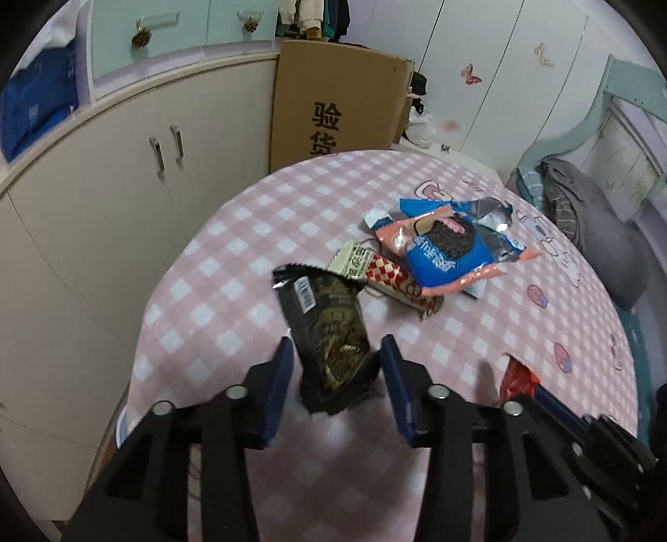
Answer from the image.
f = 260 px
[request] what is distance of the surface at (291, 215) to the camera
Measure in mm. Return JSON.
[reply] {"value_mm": 189}
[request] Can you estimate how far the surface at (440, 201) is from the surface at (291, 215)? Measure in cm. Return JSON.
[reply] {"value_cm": 12.5}
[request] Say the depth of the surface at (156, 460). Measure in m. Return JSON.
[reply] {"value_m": 0.042}
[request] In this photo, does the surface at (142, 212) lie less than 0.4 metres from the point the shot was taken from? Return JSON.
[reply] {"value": false}
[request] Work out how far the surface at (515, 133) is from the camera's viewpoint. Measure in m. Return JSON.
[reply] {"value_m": 1.045}
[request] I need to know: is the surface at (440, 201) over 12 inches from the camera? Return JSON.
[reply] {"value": false}
